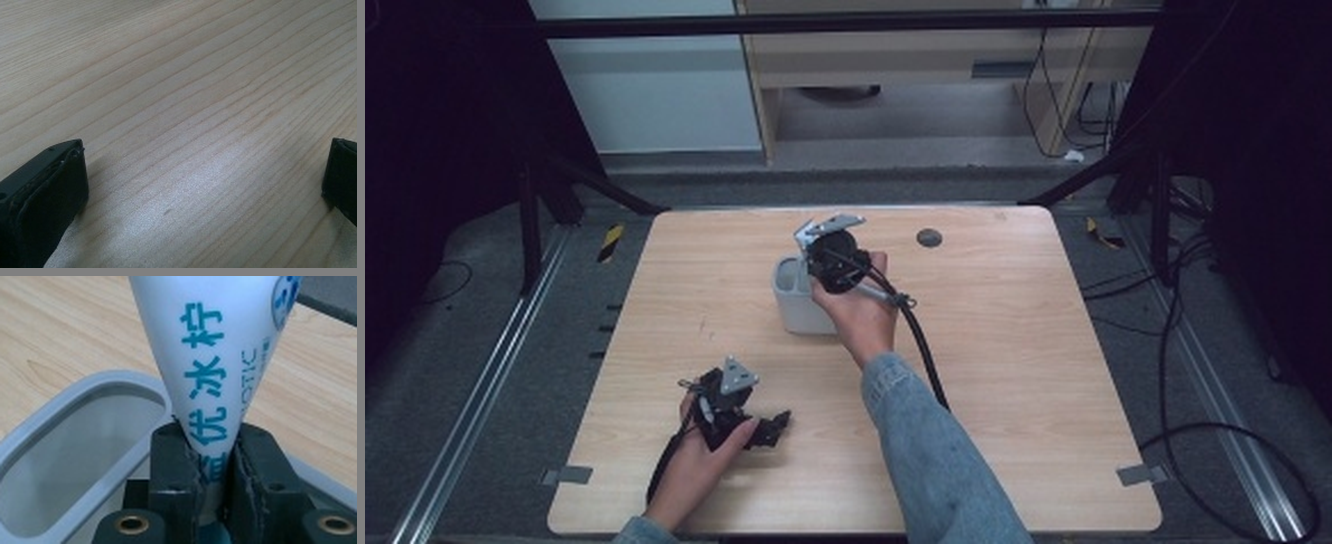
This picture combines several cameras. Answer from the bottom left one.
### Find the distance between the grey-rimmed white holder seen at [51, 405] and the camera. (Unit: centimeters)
Looks like 14.6 cm.

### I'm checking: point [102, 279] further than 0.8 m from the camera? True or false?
false

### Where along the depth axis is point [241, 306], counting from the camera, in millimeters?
Roughly 74 mm.

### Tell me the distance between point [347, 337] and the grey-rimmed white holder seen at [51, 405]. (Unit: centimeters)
I'd say 27.0 cm.

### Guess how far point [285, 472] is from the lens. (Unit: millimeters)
Roughly 82 mm from the viewpoint.

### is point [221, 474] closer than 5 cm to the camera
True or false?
false

